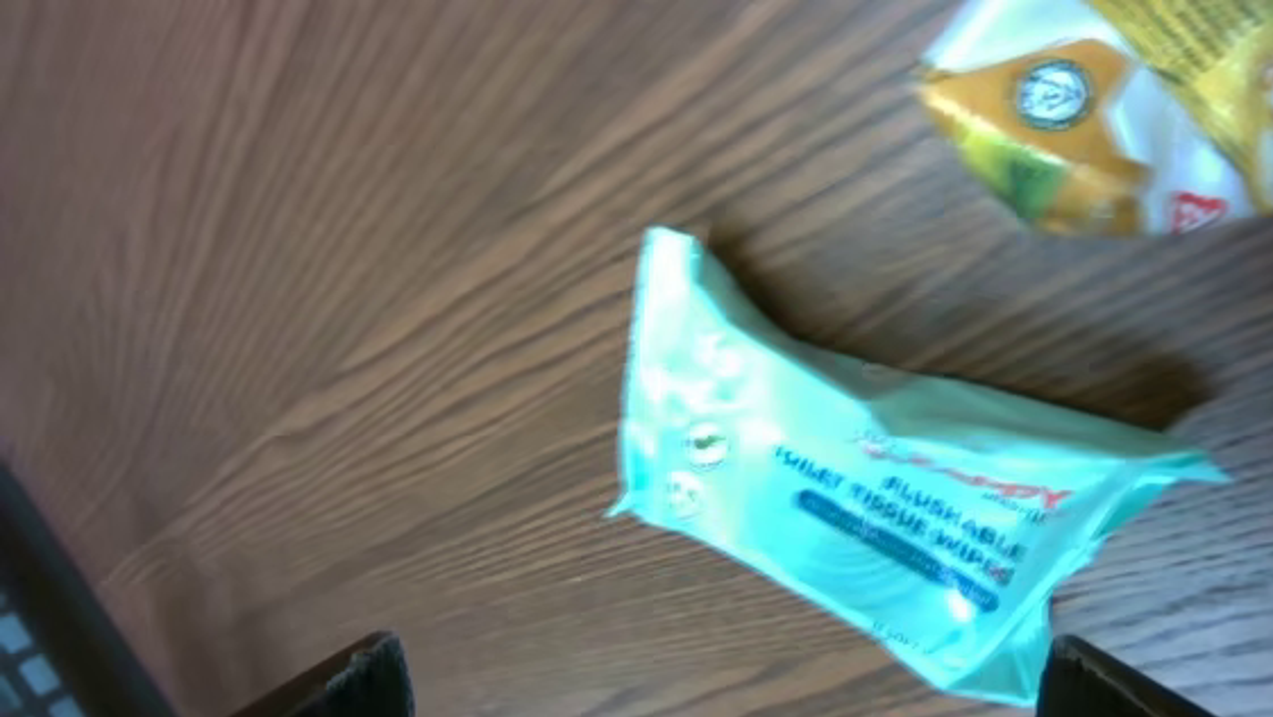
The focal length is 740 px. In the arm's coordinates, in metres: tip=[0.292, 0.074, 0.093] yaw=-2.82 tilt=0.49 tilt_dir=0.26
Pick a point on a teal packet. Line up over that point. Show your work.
Teal packet: at (920, 495)
Going straight down, the gripper lands at: (895, 440)
Offset right in the image: about 0.006 m
Offset up in the image: about -0.013 m
Image right, in the arm's axes = (cos(yaw), sin(yaw)) = (cos(-2.82), sin(-2.82)) = (-0.949, -0.316)
Image up, in the arm's axes = (-sin(yaw), cos(yaw)) = (0.316, -0.949)
Move = offset right * image right + offset up * image up = 0.006 * (-0.949, -0.316) + (-0.013) * (0.316, -0.949) = (-0.010, 0.010) m
New position = tip + move = (0.292, 0.074) + (-0.010, 0.010) = (0.282, 0.084) m
Length of the move = sqrt((-0.010)^2 + 0.010^2) = 0.014 m
Lined up before moving (within 0.02 m)? 0.014 < 0.02, so yes
